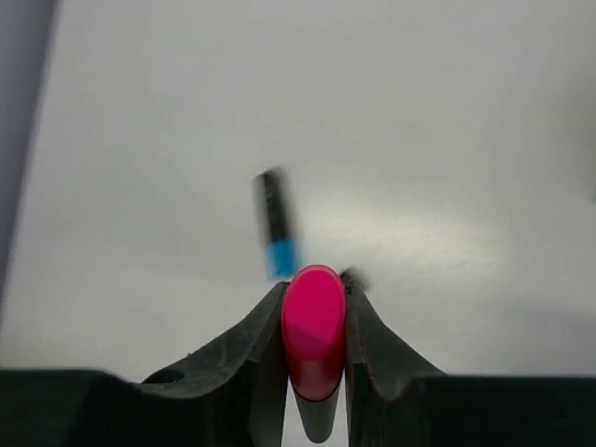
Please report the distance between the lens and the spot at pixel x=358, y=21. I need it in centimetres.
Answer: 42.7 cm from the camera.
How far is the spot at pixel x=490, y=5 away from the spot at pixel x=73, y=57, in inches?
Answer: Best guess: 20.6 in.
